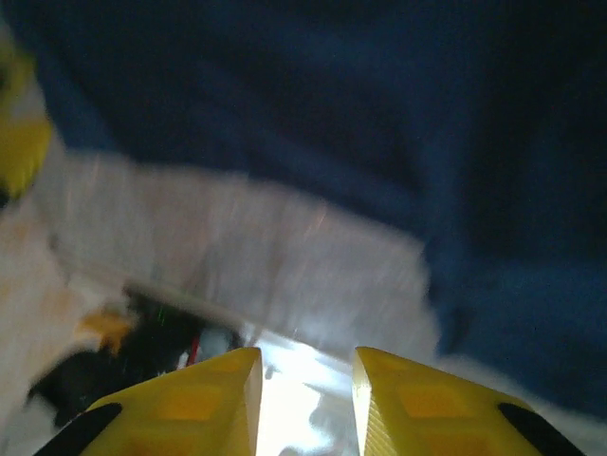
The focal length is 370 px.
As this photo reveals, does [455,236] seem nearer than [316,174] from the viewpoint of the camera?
Yes

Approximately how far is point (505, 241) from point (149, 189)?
0.289 meters

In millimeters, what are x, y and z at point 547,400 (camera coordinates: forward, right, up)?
(216, 142, -103)

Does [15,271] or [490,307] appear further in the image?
[15,271]

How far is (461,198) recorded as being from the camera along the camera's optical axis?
17.9cm

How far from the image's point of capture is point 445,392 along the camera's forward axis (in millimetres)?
70

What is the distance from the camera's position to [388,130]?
0.590ft

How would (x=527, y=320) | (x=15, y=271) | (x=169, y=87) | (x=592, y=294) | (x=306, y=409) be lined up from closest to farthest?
(x=592, y=294)
(x=527, y=320)
(x=169, y=87)
(x=306, y=409)
(x=15, y=271)

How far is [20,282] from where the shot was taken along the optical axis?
572mm

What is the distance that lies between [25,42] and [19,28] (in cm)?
1.0

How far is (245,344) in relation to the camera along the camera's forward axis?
38.9 cm

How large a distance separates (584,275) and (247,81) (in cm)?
19.8

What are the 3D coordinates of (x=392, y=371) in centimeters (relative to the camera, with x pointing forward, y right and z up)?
(7.6, 1.7, -3.0)

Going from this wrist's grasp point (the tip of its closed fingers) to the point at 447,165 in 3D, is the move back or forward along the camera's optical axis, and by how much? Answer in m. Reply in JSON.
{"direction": "forward", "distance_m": 0.081}

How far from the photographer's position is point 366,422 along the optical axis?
0.252ft

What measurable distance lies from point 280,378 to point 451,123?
1.026 feet

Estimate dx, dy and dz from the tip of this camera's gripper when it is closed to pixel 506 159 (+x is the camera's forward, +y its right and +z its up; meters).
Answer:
(0.066, 0.086, 0.064)

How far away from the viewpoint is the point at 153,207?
1.140 feet

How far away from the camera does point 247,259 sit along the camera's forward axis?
0.309m

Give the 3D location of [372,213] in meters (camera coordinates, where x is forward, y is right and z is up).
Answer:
(0.214, 0.037, 0.007)

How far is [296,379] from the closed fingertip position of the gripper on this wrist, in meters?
0.294

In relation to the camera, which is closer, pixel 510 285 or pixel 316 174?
pixel 510 285

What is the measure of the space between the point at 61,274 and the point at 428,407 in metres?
0.682

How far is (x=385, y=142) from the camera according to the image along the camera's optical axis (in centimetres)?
18.4

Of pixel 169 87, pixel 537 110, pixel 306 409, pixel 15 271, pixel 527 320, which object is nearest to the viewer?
pixel 537 110

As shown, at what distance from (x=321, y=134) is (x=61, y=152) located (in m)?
0.332

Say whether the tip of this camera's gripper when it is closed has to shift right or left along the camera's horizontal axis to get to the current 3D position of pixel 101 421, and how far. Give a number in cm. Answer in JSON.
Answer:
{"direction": "left", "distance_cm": 3.3}
